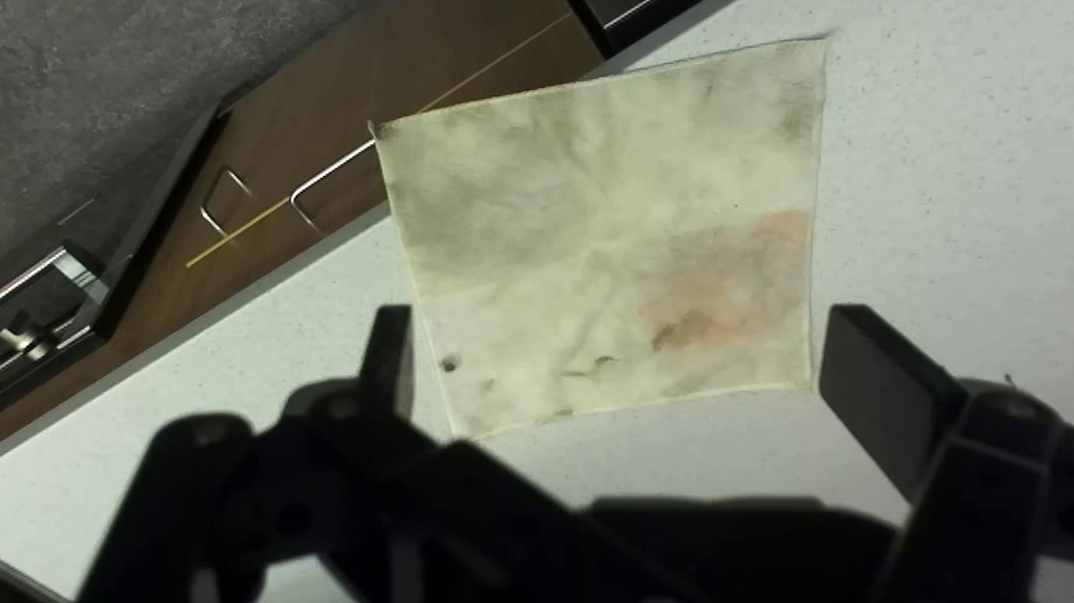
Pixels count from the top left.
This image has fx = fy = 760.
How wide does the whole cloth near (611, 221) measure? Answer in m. 0.290m
